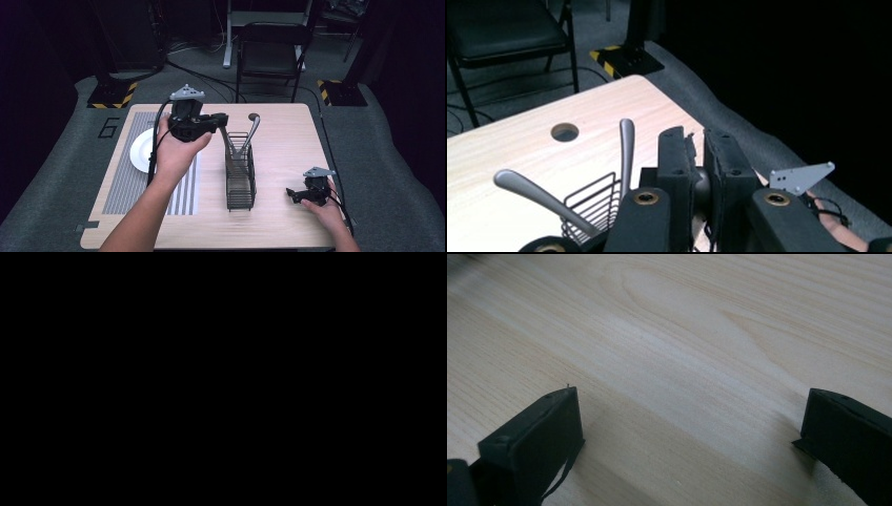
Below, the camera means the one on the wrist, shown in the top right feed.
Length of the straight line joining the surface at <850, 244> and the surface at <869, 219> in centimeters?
I'd say 107 cm.
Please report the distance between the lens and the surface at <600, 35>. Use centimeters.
Somewhere near 203 cm.
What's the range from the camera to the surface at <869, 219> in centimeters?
About 124 cm from the camera.
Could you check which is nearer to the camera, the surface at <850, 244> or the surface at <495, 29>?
The surface at <850, 244>, by the look of it.
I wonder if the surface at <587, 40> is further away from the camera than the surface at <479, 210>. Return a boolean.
true
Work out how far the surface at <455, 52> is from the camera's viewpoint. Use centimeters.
Roughly 100 cm.
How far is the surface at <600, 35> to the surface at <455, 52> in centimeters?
Around 112 cm.
